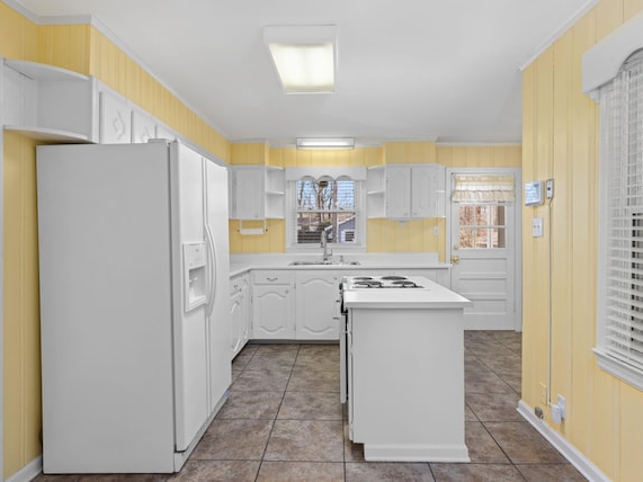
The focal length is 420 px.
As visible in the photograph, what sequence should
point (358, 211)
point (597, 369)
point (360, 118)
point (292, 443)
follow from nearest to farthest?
point (597, 369)
point (292, 443)
point (360, 118)
point (358, 211)

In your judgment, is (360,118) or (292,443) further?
(360,118)

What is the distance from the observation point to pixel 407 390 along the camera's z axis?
7.94ft

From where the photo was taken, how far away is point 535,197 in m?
2.75

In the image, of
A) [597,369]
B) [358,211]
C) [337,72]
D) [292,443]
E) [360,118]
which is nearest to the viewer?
[597,369]

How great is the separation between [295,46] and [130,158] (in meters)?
1.19

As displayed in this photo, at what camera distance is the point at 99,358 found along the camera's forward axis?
2245 millimetres

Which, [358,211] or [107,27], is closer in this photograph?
[107,27]

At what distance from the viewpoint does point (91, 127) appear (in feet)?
7.61

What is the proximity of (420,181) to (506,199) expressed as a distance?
124 cm

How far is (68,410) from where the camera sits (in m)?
2.22

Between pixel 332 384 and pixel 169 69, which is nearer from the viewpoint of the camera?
pixel 169 69

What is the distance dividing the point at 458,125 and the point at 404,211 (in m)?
1.16

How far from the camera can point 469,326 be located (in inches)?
217

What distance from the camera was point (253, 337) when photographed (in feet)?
16.1

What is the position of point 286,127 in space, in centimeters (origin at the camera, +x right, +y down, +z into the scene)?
(-40, -128, 470)

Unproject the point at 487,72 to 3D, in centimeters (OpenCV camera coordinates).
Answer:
(125, -128, 318)

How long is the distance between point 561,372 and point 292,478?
1.67 metres

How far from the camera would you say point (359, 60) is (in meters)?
2.93

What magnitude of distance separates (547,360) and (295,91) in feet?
8.30

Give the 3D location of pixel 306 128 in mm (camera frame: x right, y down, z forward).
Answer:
(-169, -1281, 4755)

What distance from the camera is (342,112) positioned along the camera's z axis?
4.11 metres

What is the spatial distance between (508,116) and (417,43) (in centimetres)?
212
